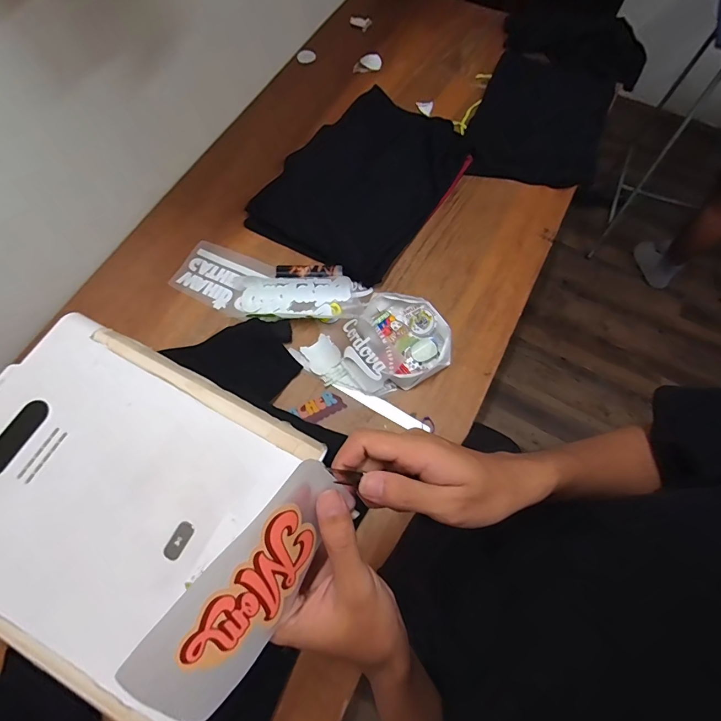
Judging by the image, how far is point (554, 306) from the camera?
1748 millimetres

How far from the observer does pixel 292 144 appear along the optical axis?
1.091 m

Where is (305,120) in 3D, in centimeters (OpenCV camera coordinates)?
(-15.9, -68.7, 110.8)

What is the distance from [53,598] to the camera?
0.503 m

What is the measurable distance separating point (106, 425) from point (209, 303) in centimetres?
35.3

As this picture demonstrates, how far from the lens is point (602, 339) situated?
1.700m

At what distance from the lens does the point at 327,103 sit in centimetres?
111.1

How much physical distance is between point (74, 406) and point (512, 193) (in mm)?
1024

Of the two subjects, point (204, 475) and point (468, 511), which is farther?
point (204, 475)

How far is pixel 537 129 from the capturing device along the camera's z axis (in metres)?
1.170

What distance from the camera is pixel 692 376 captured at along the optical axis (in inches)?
64.50

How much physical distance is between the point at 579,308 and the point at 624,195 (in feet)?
2.006

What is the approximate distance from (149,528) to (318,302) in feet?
1.718

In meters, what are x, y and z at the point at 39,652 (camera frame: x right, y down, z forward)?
(-0.404, 0.368, 0.486)

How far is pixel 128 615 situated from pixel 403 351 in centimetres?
60.1

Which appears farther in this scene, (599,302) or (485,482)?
(599,302)

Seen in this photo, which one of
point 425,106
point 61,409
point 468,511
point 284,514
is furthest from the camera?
point 425,106

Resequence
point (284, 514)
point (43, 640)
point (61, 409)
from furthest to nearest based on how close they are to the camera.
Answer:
point (61, 409) → point (43, 640) → point (284, 514)

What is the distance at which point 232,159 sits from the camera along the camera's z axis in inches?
42.20

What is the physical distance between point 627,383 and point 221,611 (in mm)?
1871

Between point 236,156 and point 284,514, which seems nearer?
point 284,514

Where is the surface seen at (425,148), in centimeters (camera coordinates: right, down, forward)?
(15.9, -51.6, 94.1)

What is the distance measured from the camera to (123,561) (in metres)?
0.520
